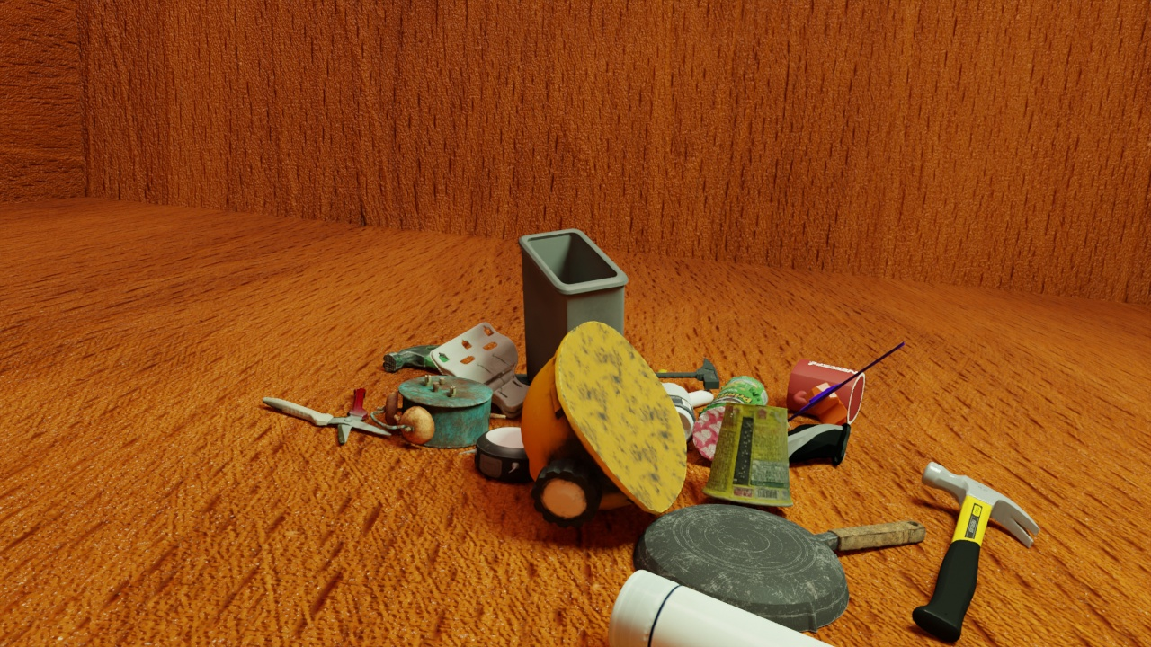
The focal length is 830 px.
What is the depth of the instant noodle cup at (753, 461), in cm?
92.2
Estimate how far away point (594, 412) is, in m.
0.84
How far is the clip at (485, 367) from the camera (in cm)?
118.9
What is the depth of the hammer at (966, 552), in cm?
83.5
